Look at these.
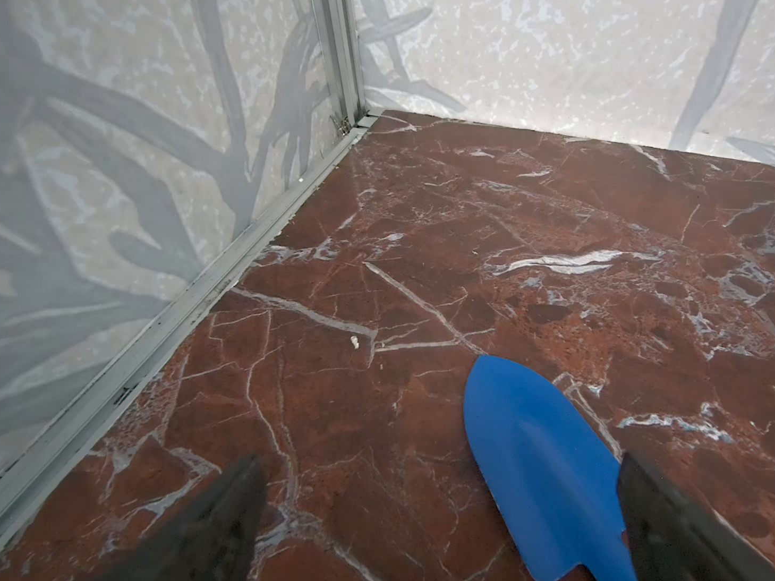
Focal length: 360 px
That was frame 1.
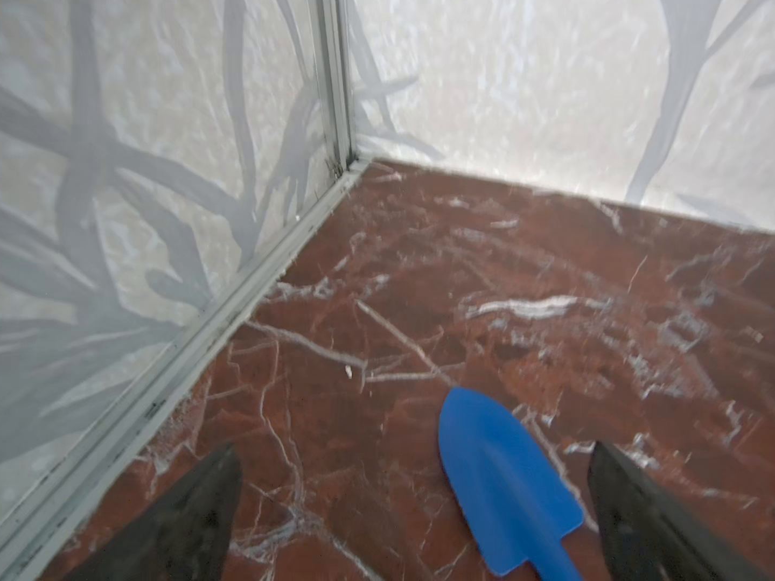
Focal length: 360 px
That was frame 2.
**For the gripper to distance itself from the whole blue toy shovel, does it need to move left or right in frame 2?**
Left.

